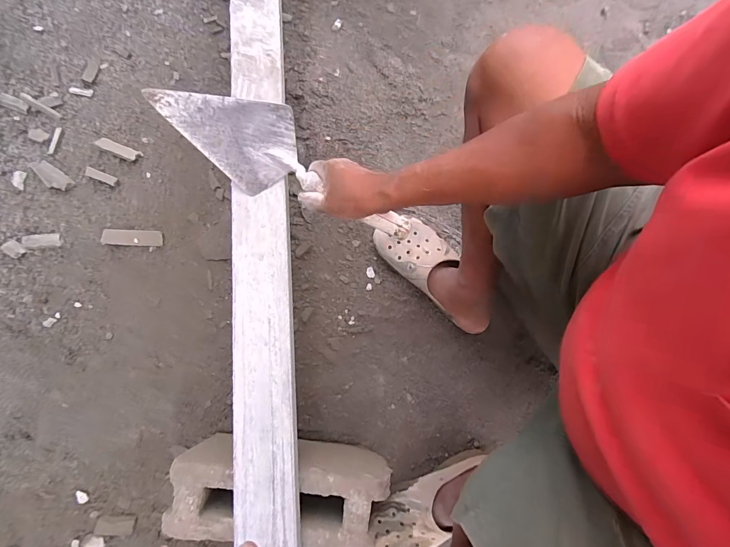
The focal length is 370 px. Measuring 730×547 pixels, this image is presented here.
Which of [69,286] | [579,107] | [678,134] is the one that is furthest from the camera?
[69,286]

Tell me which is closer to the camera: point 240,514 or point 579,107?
point 579,107

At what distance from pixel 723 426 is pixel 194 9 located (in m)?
1.143

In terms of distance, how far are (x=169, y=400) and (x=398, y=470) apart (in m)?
0.443

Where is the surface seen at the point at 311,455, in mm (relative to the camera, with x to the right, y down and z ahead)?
(-87, 294, 587)

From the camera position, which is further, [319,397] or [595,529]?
[319,397]

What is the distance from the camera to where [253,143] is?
49.4 centimetres

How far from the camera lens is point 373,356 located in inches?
28.16

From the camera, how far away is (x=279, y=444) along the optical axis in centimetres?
47.0

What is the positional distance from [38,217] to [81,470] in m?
0.484

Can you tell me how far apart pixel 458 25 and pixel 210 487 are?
102.8 centimetres

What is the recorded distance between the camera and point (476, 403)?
69.9cm

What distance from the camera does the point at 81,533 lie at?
622 mm

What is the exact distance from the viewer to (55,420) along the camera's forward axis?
0.636 meters

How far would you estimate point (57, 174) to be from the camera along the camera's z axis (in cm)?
74.0

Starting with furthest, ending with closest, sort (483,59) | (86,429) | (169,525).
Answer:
(86,429), (169,525), (483,59)

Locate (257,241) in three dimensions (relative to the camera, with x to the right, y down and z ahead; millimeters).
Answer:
(-153, -45, 519)

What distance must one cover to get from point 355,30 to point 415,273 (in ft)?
2.001

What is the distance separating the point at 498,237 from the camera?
0.502 m

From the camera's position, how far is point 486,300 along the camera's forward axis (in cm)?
64.0

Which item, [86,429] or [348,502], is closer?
[348,502]

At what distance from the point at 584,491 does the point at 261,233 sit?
479 mm

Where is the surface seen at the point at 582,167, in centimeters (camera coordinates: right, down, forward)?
(19.3, -9.4, 32.3)
